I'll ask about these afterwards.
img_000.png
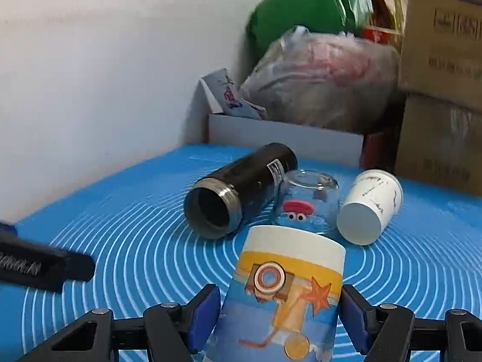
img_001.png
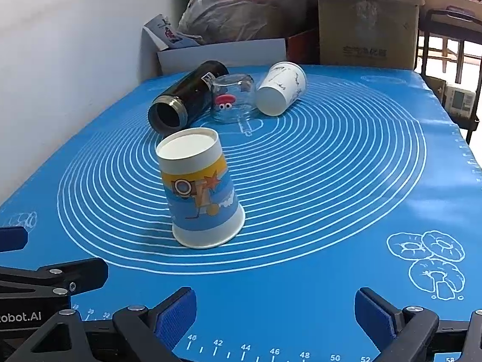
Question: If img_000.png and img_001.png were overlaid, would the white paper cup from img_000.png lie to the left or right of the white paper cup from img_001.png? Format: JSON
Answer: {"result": "right"}

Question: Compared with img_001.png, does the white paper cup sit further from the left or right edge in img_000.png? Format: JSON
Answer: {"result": "left"}

